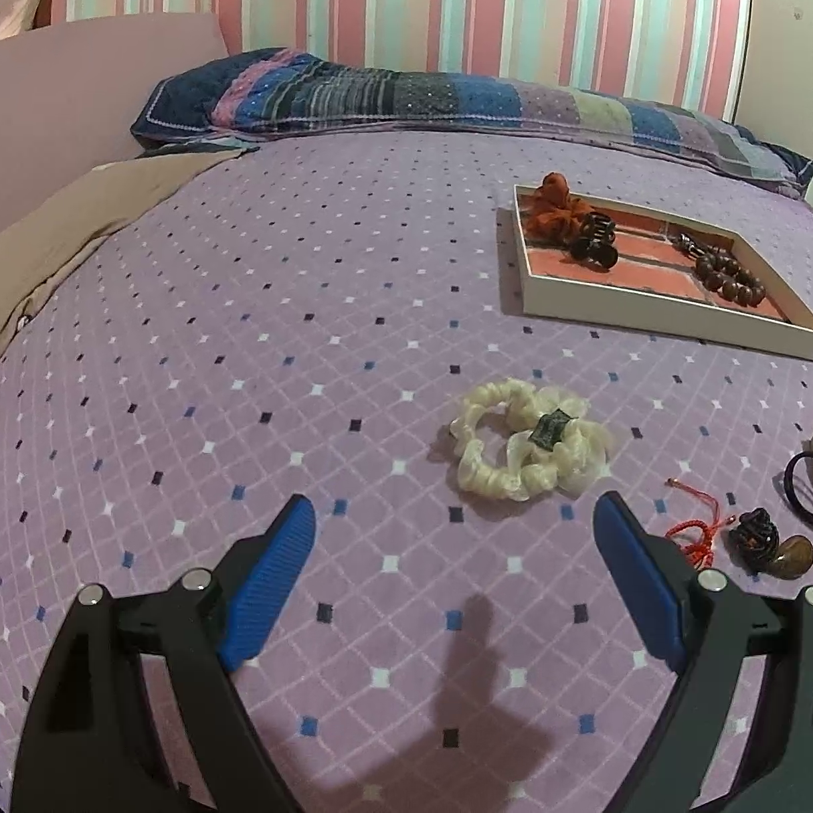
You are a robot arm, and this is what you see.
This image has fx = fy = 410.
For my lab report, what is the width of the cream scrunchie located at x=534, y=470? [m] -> 0.076
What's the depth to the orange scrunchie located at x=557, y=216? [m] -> 0.391
